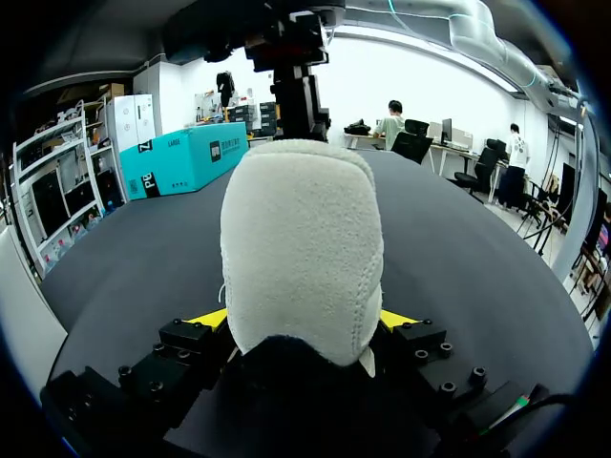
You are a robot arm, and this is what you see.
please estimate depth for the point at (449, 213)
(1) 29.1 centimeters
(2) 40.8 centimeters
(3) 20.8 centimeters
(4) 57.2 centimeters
1
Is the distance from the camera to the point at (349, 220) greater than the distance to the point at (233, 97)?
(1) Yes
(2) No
2
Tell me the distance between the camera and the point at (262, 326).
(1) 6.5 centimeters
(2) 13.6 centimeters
1
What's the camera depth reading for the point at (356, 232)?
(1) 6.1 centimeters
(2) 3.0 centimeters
1
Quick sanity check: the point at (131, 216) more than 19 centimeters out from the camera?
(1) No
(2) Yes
2
